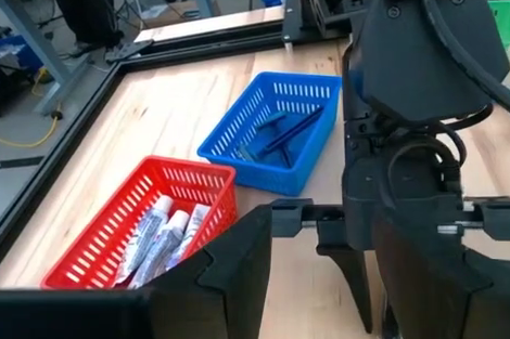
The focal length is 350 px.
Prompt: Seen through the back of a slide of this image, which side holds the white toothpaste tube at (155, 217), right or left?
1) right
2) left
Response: 1

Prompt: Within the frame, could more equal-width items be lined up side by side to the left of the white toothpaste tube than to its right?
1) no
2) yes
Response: 1

